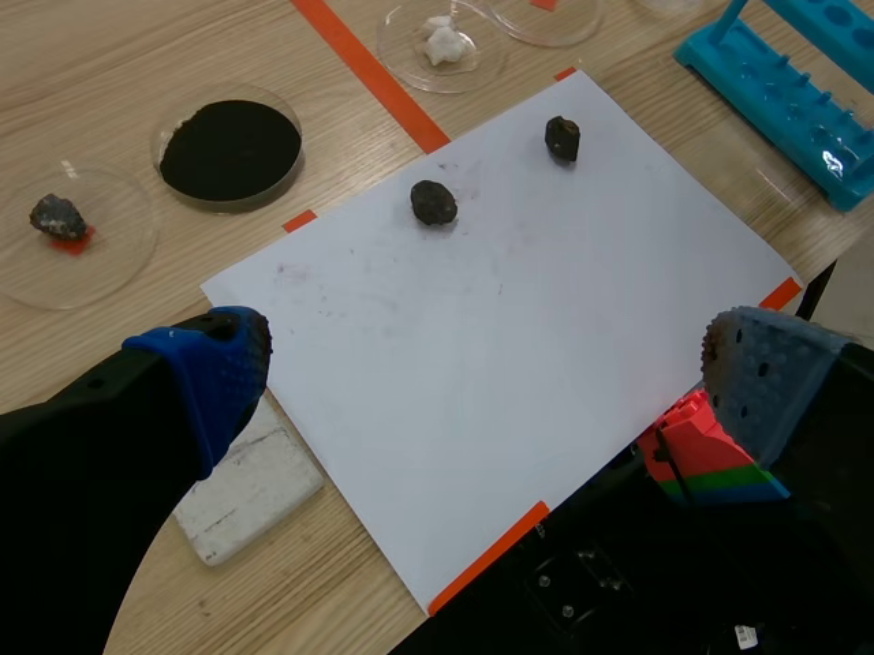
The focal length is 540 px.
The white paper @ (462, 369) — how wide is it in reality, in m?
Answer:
Roughly 0.210 m
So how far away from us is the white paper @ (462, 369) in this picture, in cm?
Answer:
Roughly 29.1 cm
